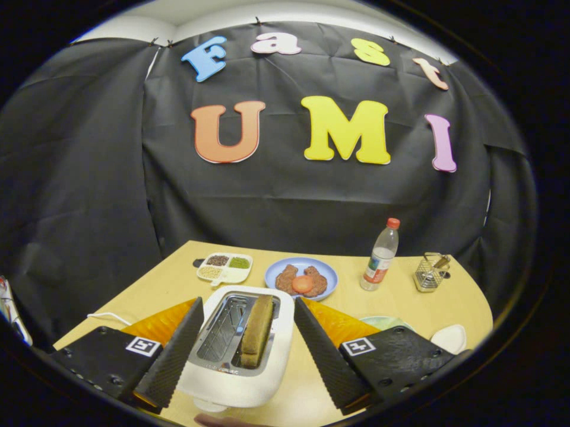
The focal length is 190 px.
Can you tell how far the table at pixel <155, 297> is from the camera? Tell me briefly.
Somewhere near 13.9 in.
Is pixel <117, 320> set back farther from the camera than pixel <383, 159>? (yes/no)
no
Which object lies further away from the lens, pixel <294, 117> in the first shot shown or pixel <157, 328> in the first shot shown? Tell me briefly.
Looks like pixel <294, 117> in the first shot shown.
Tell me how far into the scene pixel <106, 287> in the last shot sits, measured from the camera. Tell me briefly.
Roughly 18.2 in from the viewpoint.
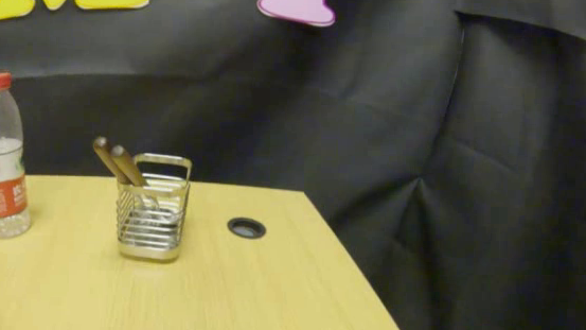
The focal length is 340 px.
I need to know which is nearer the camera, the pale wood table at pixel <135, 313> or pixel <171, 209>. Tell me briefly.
The pale wood table at pixel <135, 313>, I think.
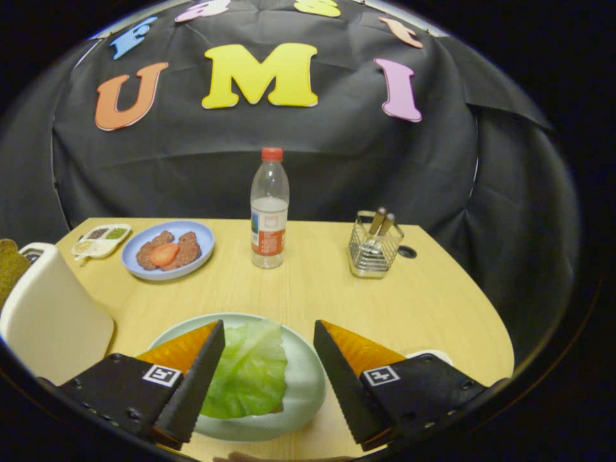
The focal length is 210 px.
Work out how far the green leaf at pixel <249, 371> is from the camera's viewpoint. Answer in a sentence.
It's roughly 6.2 in from the lens.
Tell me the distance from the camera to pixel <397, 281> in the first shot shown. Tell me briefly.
19.8 in from the camera.
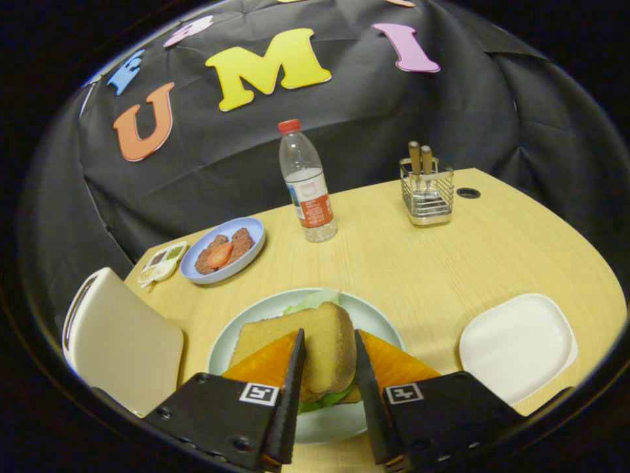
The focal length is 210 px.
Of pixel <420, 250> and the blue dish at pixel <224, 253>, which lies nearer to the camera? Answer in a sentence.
Pixel <420, 250> is closest.
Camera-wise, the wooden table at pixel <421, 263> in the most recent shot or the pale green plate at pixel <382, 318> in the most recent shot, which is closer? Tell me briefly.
The pale green plate.
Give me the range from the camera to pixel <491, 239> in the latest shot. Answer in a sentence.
It's roughly 10.5 in from the lens.
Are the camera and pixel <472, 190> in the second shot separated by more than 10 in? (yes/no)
yes
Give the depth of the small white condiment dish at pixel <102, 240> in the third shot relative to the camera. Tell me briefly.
Estimated at 12.5 in.
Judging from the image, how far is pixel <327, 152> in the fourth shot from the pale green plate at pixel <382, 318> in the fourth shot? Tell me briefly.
Close to 22.6 in.
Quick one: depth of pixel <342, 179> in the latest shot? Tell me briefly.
Around 26.0 in.
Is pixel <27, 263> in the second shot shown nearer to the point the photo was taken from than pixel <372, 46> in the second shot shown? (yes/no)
yes
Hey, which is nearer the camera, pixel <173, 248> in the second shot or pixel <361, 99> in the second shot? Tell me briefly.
Pixel <173, 248> in the second shot, I think.
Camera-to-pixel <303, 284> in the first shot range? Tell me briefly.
About 18.2 in from the camera.
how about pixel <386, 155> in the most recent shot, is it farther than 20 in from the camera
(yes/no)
yes
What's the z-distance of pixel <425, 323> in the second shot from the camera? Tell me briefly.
Maybe 27.3 in.
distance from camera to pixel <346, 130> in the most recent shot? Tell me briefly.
Roughly 22.3 in from the viewpoint.
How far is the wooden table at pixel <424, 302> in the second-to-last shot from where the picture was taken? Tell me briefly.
About 12.8 in.
